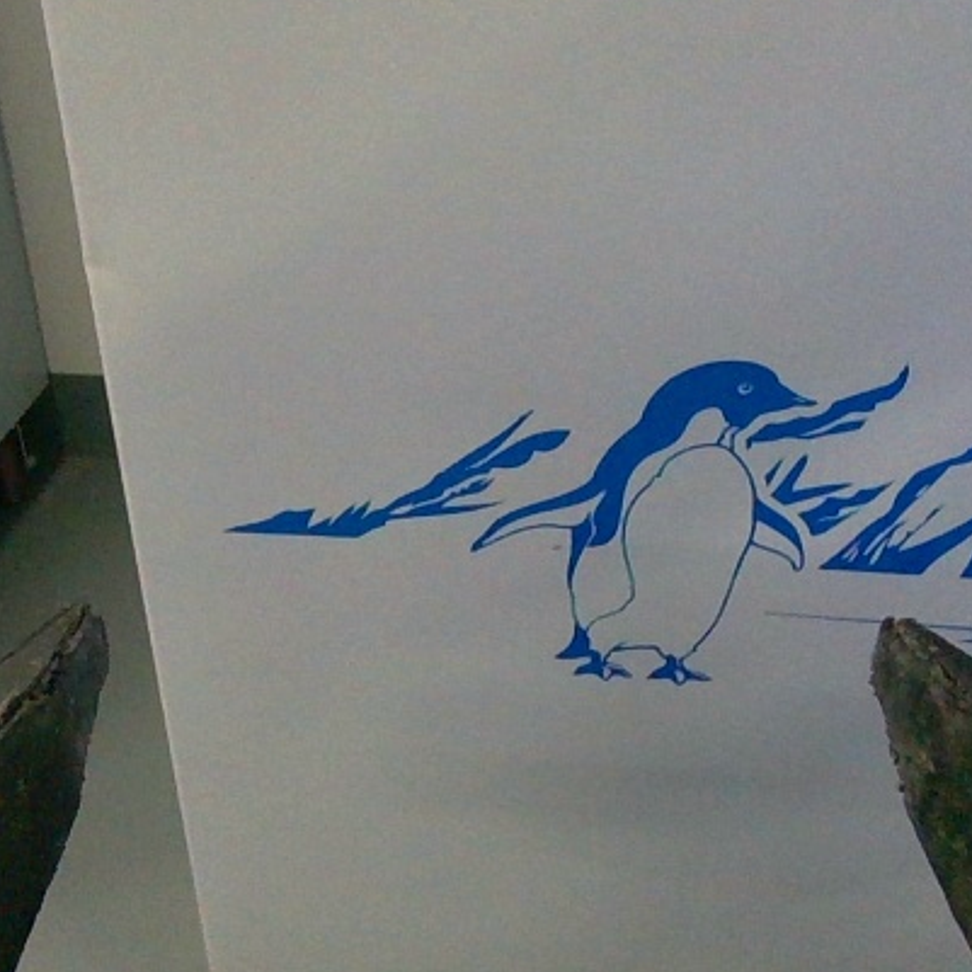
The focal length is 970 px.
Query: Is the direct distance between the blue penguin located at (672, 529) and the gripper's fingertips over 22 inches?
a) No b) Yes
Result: a) No
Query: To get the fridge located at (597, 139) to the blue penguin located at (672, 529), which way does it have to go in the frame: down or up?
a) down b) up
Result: a) down
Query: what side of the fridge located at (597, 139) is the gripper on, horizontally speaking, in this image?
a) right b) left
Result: b) left
